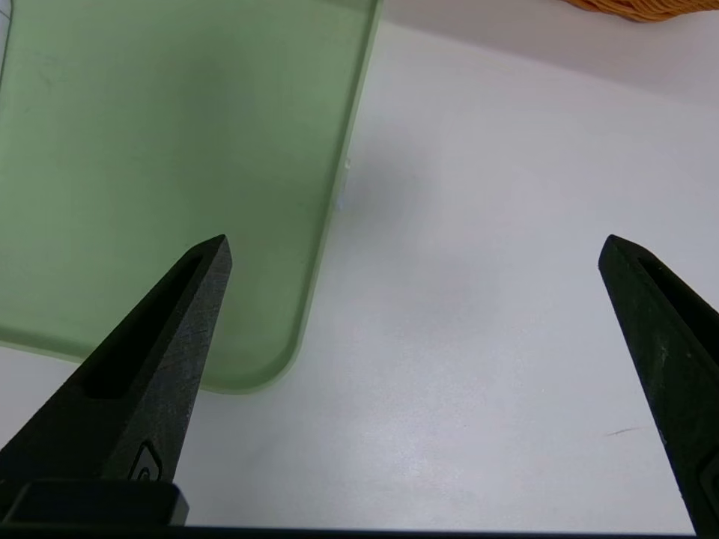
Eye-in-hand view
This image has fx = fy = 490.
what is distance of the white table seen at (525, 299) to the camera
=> 28.3 centimeters
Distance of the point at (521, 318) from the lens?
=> 28.2 centimeters
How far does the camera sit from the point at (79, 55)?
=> 27.1 centimeters
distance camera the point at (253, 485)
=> 26.9 centimeters
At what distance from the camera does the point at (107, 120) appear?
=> 27.0 centimeters
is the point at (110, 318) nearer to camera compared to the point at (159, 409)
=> no
